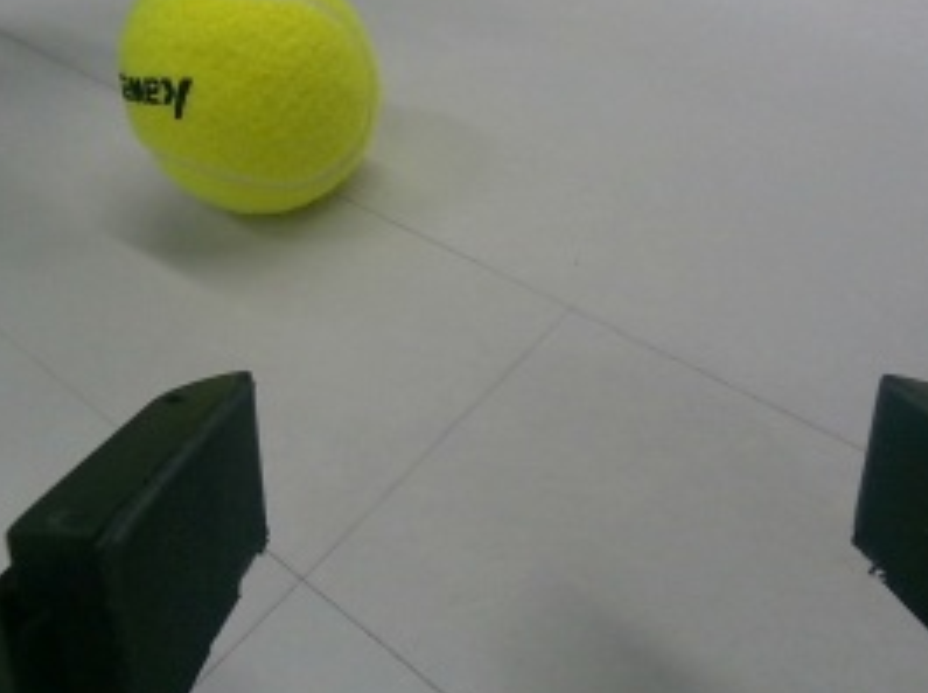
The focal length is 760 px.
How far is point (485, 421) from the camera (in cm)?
17.2
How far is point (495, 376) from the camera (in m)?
0.18
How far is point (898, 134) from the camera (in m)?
0.24
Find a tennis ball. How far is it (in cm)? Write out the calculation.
Location: (246, 47)
Opposite edges: (124, 85), (376, 85)
Span in the image = 376 - 124 = 252 px
Real span ≈ 6.2 cm
Distance from the camera = focal length × real span / span in the image = 760 × 6.2 / 252 = 18.7 cm
